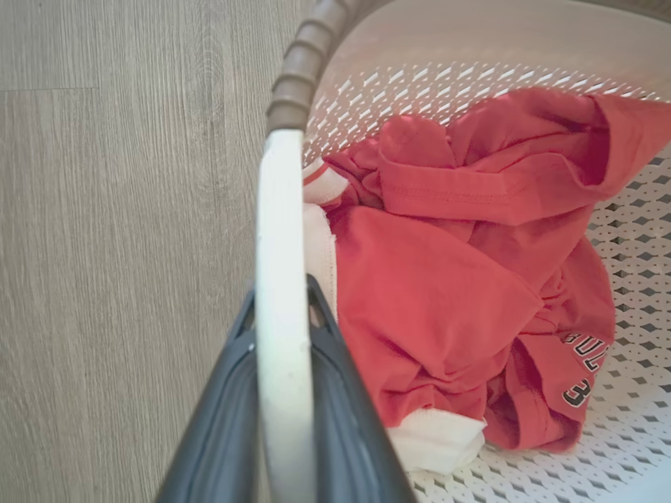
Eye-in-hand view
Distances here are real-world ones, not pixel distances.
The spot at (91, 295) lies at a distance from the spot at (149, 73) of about 9 in.
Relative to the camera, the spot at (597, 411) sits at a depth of 9 in.
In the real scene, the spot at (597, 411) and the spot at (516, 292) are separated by 5 in, point to point.
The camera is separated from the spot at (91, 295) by 11 in.
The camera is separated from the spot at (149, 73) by 12 in.
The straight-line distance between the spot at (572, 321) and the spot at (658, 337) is 2 in.
